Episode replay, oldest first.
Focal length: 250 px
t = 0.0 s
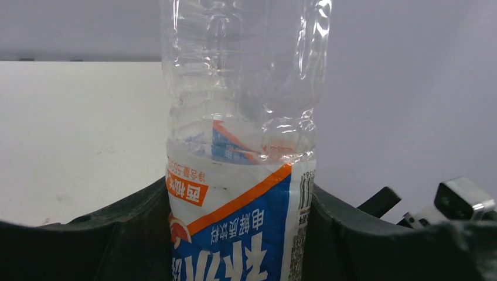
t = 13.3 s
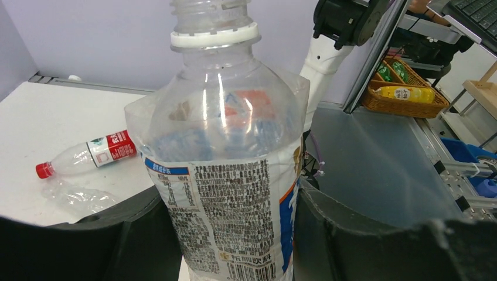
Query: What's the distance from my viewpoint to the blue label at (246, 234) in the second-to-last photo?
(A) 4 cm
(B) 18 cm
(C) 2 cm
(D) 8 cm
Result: (D)
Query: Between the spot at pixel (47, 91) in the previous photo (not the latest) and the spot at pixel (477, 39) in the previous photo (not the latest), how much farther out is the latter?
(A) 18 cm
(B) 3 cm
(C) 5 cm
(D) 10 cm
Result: (A)
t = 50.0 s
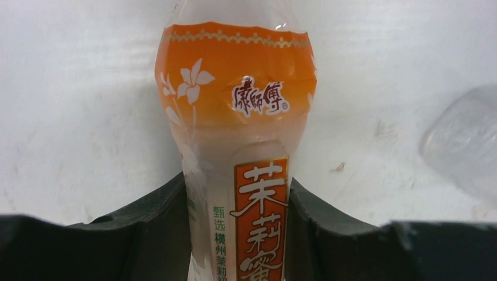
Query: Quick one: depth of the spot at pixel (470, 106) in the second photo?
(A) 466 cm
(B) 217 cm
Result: (B)
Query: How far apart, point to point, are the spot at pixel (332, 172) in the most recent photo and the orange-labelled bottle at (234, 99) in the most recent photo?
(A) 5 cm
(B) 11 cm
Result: (B)
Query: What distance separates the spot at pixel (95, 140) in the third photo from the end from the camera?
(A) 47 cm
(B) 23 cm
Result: (A)
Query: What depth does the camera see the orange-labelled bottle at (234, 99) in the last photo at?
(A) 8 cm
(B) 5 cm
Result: (A)
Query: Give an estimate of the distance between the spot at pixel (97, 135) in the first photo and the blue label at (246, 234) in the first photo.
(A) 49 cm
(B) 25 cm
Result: (A)
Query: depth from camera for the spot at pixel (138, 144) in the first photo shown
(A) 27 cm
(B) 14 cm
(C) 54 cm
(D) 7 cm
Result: (C)
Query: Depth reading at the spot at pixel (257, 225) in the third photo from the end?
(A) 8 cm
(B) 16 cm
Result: (A)
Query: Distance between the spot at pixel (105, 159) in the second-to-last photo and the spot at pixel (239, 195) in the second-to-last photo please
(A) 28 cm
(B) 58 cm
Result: (B)
